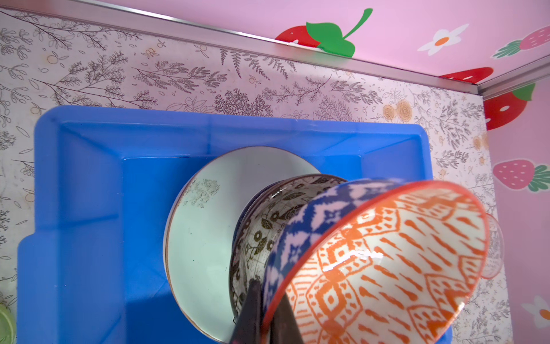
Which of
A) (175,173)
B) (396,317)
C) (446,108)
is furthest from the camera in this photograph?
(446,108)

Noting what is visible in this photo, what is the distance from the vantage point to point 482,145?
43.5cm

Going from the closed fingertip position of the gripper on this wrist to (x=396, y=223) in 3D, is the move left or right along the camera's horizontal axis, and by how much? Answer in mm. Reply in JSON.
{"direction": "right", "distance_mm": 80}

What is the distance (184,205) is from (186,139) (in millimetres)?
63

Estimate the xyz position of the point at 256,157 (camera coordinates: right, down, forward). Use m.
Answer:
(-0.012, -0.024, 0.220)

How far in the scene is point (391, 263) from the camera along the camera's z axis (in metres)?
0.127

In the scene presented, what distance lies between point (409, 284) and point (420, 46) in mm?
404

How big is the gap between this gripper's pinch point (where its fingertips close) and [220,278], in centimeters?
13.1

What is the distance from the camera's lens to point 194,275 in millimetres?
195

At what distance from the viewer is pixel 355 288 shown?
0.133 metres

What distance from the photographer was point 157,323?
21.3 cm

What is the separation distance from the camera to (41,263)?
0.118 m

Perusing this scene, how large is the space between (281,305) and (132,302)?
0.220 metres

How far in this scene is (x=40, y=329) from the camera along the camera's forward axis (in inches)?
4.55

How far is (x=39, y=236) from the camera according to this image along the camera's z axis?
119 millimetres

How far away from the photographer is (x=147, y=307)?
21.1 centimetres

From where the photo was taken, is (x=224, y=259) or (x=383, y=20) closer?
(x=224, y=259)

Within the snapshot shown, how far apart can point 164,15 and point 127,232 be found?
0.263 metres

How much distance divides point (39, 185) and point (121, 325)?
153 millimetres

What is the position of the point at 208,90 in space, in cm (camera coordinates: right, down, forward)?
(-7.7, -11.2, 25.6)

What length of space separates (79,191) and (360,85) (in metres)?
0.396

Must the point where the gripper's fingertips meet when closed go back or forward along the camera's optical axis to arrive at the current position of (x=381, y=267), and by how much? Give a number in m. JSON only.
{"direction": "forward", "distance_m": 0.036}

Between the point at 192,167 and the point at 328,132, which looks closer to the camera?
the point at 328,132

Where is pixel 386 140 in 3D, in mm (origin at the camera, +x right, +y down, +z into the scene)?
(149, -47, 241)

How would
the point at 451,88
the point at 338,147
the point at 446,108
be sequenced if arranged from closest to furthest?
the point at 338,147 < the point at 446,108 < the point at 451,88

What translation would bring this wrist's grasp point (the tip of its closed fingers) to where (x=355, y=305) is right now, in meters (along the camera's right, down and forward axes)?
(0.061, 0.029, 0.037)

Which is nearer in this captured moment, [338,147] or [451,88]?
[338,147]
